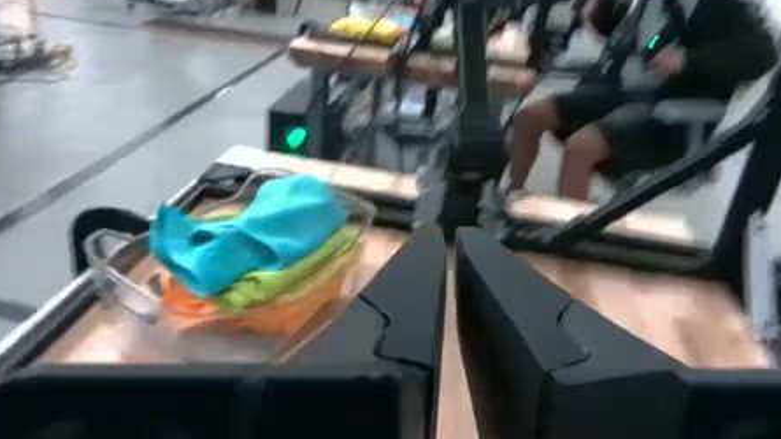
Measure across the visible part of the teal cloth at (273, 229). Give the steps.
True span ~ 18.6 cm
Edges: (158, 258), (346, 212)
Span in pixels = sqrt((346 - 158)**2 + (258 - 212)**2) = 194 px
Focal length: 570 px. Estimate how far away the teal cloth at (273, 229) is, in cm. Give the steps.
Distance = focal length * true span / span in pixels = 570 * 18.6 / 194 = 54.6 cm
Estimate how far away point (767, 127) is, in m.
0.674
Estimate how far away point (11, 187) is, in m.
2.565
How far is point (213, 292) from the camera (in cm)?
51.2
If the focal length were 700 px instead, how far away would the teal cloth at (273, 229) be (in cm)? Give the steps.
Distance = focal length * true span / span in pixels = 700 * 18.6 / 194 = 67.1 cm
